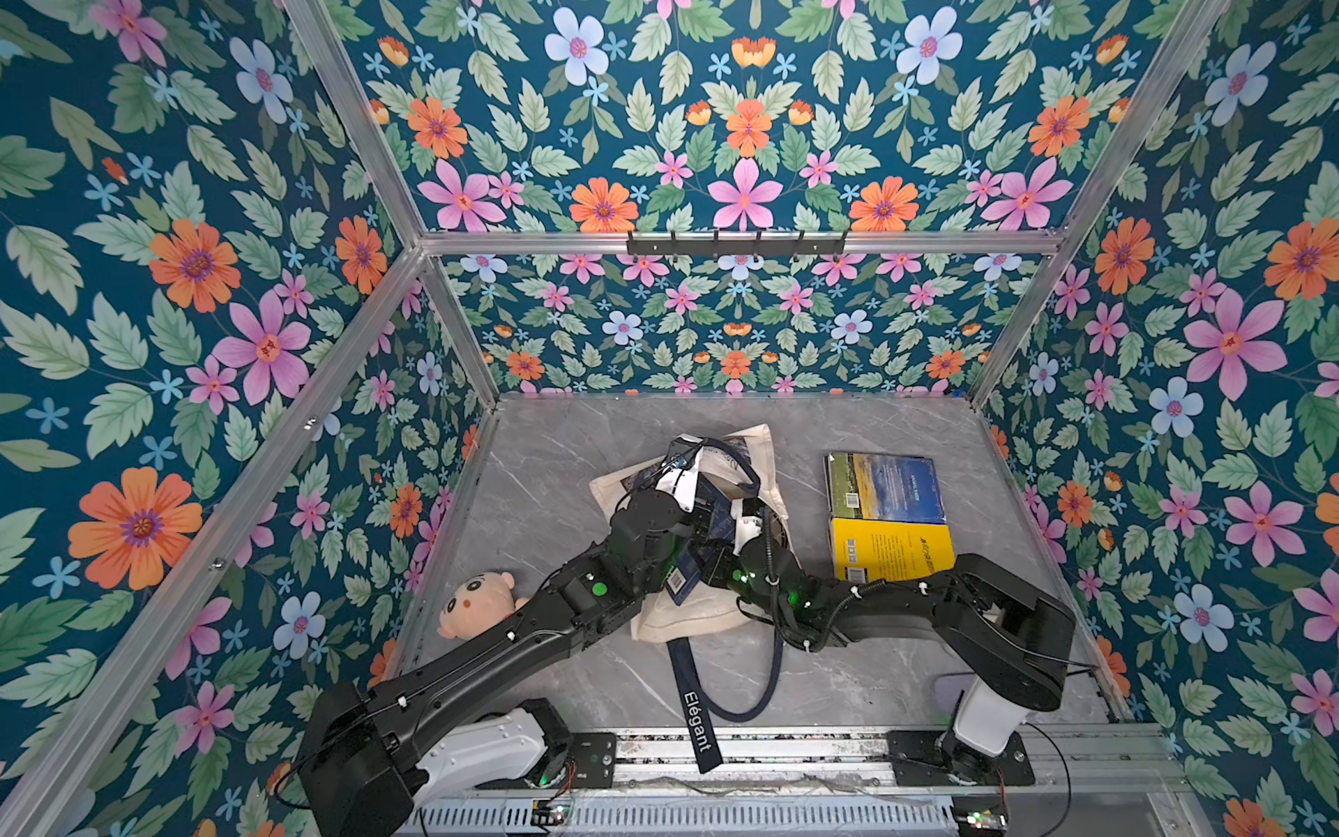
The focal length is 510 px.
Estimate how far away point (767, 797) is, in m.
0.72
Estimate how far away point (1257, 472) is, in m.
0.64
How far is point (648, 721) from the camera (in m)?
0.79
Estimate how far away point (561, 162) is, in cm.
85.1
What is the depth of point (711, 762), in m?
0.75
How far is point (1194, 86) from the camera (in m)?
0.72
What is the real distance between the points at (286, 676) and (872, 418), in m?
1.14
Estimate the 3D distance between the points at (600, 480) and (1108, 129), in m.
1.02
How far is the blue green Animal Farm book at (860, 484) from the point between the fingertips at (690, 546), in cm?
36.7
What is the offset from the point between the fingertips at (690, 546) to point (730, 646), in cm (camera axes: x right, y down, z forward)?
6.7, 17.1, 1.2
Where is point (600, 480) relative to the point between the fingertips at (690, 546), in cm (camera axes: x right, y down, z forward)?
-16.1, -10.5, 5.4
